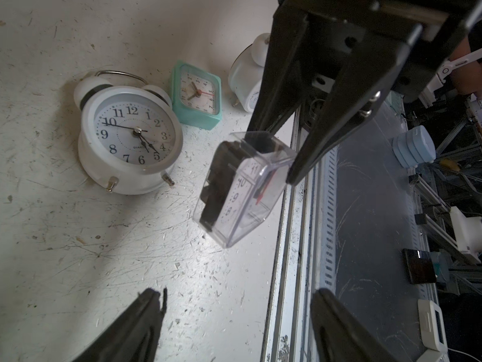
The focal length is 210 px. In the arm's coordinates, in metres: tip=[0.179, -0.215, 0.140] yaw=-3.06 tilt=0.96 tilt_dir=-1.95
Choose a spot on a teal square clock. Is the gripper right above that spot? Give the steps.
Teal square clock: pixel (197, 97)
Where the gripper would land: (165, 280)
Gap right in the picture ≈ 0.010 m
Gap up in the picture ≈ 0.193 m
Picture right, in the arm's axes = (cos(yaw), sin(yaw)) = (cos(-3.06), sin(-3.06)) = (-0.997, -0.082)
Picture up, in the arm's axes = (-sin(yaw), cos(yaw)) = (0.082, -0.997)
Move = gap right · picture right + gap up · picture up = 0.010 · (-0.997, -0.082) + 0.193 · (0.082, -0.997) = (0.006, -0.193) m
Target = tip + move = (0.179, -0.215) + (0.006, -0.193) = (0.185, -0.408) m
Distance to move = √(0.006² + (-0.193)²) = 0.193 m
Lined up (within 0.02 m)? 0.193 ≥ 0.02, so no
